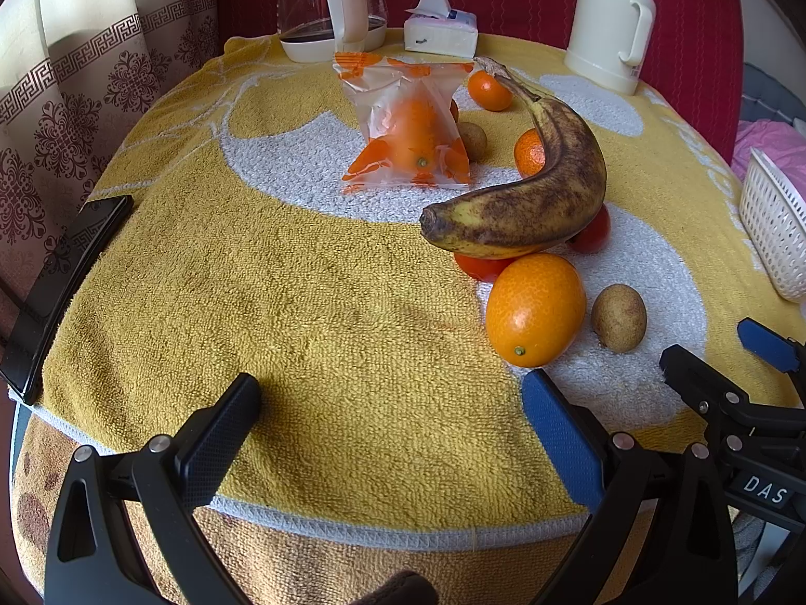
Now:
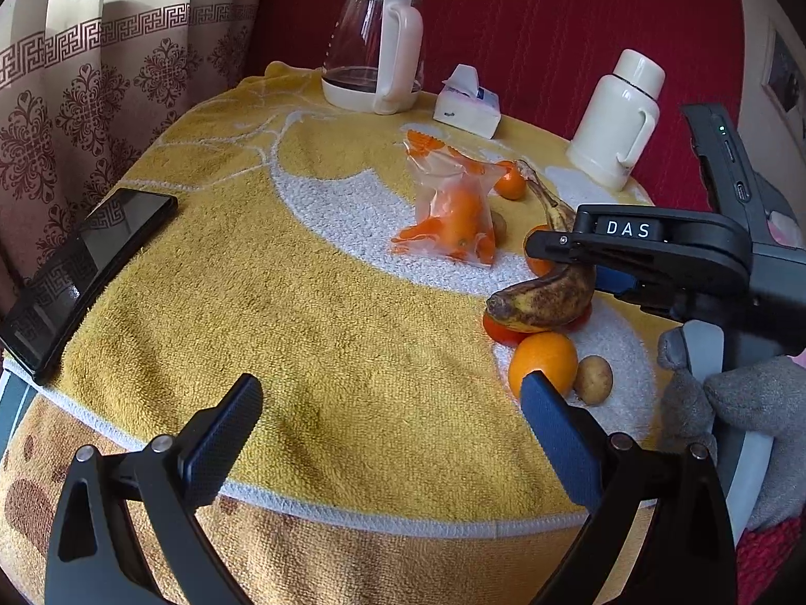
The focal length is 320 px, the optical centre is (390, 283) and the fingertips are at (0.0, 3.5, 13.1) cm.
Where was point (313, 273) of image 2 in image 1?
[253, 235]
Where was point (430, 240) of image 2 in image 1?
[386, 168]
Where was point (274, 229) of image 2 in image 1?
[219, 198]
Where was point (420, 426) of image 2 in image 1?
[367, 405]
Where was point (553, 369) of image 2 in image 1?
[545, 306]
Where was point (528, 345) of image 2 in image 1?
[507, 276]
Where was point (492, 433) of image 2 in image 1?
[469, 410]
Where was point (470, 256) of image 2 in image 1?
[439, 178]
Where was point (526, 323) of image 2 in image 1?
[478, 243]
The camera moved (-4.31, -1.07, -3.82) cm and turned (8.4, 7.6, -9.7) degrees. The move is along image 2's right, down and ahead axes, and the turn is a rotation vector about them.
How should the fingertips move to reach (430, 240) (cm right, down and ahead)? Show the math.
Match in image 1: (386, 168)
Lens distortion: small
Without the rotation = (386, 168) rotated by (-8.4, -7.6, 9.7) degrees = (359, 215)
Shift in x = 359 − 430 = -71 px
Pixels from centre = 359 − 390 = -31 px
Depth = (focal length × move right − pixels from centre × move ahead) / shift = (320 × (-4.31) − (-31) × (-3.82)) / (-71) = (-1379.2 − 118.42) / (-71) = -1497.62 / (-71) = 21.1 cm
Right of the camera = (x − centre x) × depth / focal length = (430 − 390) × 21.1 / 320 = 2.6 cm
Down from the camera = (y − centre y) × depth / focal length = (240 − 283) × 21.1 / 320 = -2.8 cm
From the fingertips = (right, down, depth) − fingertips = (2.6, -2.8, 21.1) − (0.0, 3.5, 13.1) = (2.6, -6.3, 8.0) cm
Is that point where the fingertips would close? no
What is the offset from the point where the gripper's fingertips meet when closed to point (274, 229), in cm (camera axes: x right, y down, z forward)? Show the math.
Match in image 1: (219, 198)
Lens distortion: too large to triangulate
Estimated depth ≈ 20.8 cm
Right of the camera ≈ -8.0 cm
Down from the camera ≈ -3.7 cm
From the fingertips = (right, down, depth) − fingertips = (-8.0, -3.7, 20.8) − (0.0, 3.5, 13.1) = (-8.0, -7.2, 7.7) cm
Is that point where the fingertips would close? no
